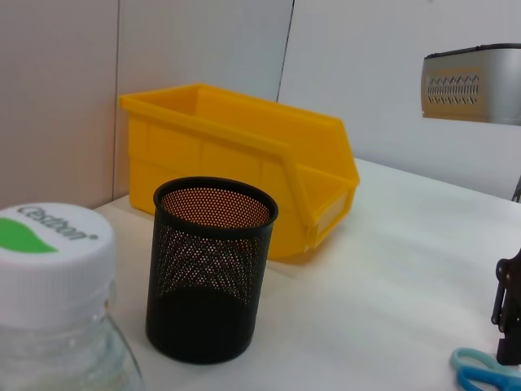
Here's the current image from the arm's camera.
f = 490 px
(1) What is the length of the pen holder at pixel x=196, y=311 at its widest or tallest, whichever is longer? Give it in millimetres.
Solution: 127
(2) the pen holder at pixel x=196, y=311, width
Give it in millimetres.
Solution: 75
(3) Length of the straight line joining the scissors at pixel x=496, y=375 and the bin at pixel x=198, y=129? Give it in millimetres.
Solution: 303
